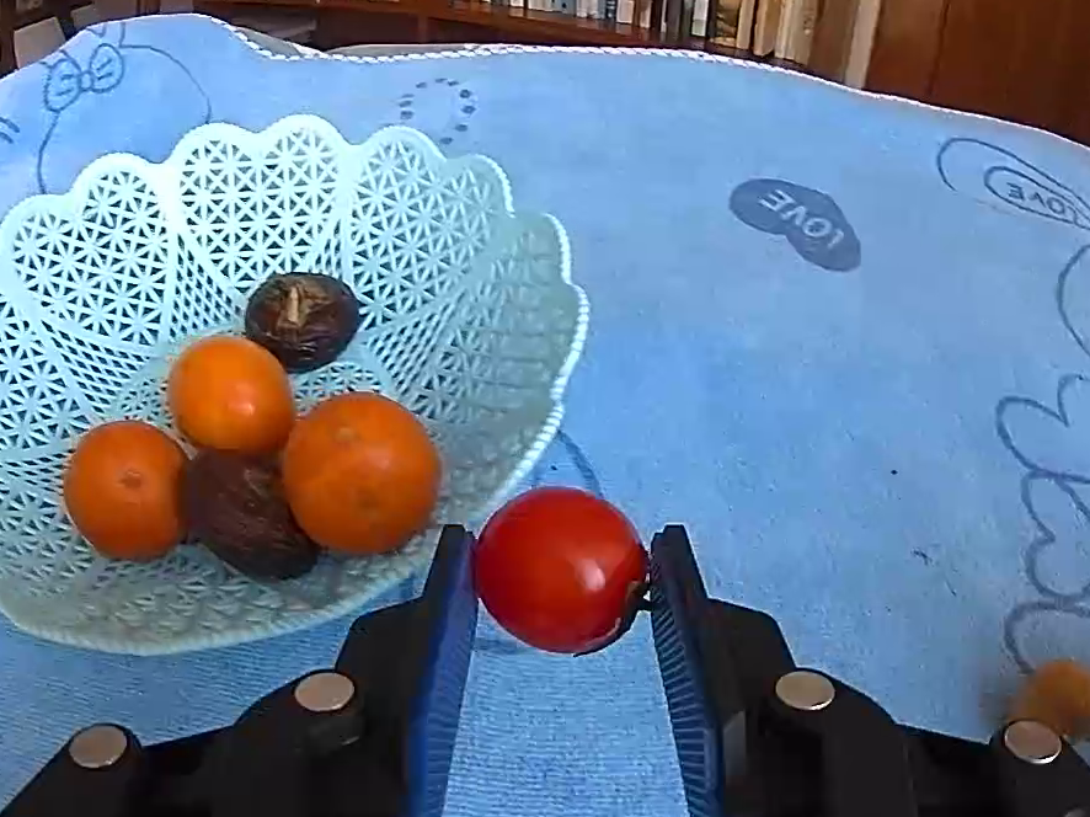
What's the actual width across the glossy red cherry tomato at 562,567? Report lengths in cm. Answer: approximately 2.7 cm
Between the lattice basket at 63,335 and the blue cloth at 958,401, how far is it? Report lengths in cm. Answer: approximately 33.6 cm
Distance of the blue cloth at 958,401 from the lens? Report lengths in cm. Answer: approximately 26.2 cm
